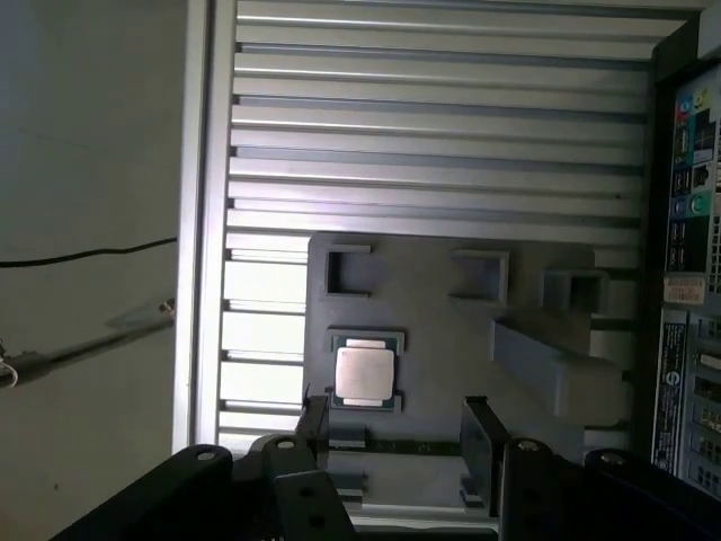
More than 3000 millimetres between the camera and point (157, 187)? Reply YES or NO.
NO
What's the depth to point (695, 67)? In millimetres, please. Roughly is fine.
288 millimetres
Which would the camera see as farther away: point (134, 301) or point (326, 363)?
Point (134, 301)
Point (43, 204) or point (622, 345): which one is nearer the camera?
Point (622, 345)
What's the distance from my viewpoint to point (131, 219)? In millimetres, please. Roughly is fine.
1178 millimetres
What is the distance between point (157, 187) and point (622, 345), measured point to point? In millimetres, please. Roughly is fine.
1154 millimetres
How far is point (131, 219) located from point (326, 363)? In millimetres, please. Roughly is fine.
1045 millimetres
